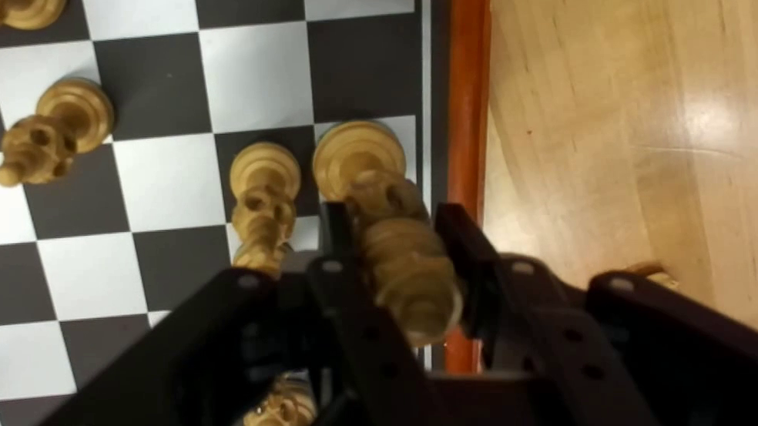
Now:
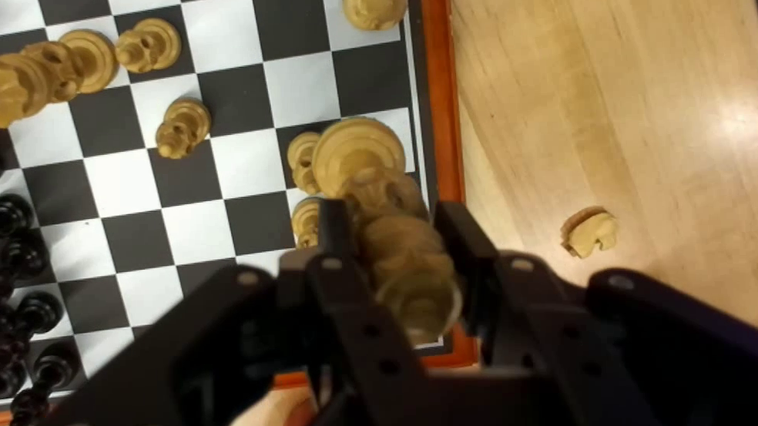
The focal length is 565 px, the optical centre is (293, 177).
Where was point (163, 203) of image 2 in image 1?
[40, 234]
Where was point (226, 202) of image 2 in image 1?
[136, 236]
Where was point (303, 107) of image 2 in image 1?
[259, 104]
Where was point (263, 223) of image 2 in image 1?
[190, 269]
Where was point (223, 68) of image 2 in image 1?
[134, 36]
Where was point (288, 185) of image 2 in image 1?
[228, 218]
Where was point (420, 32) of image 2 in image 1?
[445, 2]
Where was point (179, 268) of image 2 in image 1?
[63, 325]
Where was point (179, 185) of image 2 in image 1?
[64, 208]
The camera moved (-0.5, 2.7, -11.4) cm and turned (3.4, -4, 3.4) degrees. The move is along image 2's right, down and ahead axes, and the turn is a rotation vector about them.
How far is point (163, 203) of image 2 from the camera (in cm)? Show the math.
In image 1: (40, 234)
Lens distortion: small
Without the rotation = (40, 234) rotated by (-3.4, 4, -3.4) degrees = (89, 280)
Parallax in y = 280 - 203 = 77 px
Pixels from centre = 280 - 177 = 103 px
Depth = (focal length * move down - pixels from centre * move ahead) / parallax = (565 * 2.7 - 103 * (-11.4)) / 77 = (1525.5 - (-1174.2)) / 77 = 2699.7 / 77 = 35.1 cm
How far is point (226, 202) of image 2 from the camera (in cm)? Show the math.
In image 1: (136, 236)
Lens distortion: small
Without the rotation = (136, 236) rotated by (-3.4, 4, -3.4) degrees = (181, 277)
Parallax in y = 277 - 202 = 75 px
Pixels from centre = 277 - 177 = 100 px
Depth = (focal length * move down - pixels from centre * move ahead) / parallax = (565 * 2.7 - 100 * (-11.4)) / 75 = (1525.5 - (-1140)) / 75 = 2665.5 / 75 = 35.5 cm
